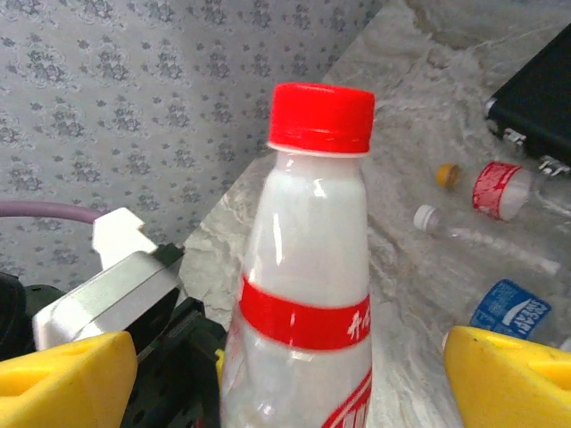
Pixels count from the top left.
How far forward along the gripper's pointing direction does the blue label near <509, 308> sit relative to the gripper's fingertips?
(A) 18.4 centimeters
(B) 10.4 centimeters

A

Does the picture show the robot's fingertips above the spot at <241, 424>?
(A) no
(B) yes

B

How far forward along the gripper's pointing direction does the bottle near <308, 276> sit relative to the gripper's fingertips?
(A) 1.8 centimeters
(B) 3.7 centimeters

A

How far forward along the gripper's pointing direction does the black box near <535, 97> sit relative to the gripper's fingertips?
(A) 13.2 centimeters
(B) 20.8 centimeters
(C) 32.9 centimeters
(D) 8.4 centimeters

C

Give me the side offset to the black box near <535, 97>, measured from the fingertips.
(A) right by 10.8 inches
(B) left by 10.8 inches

A

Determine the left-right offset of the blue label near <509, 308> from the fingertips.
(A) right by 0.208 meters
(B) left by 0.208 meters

A

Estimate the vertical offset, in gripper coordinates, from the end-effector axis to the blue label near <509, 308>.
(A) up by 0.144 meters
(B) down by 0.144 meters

B

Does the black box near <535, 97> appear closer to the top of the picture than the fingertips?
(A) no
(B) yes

B

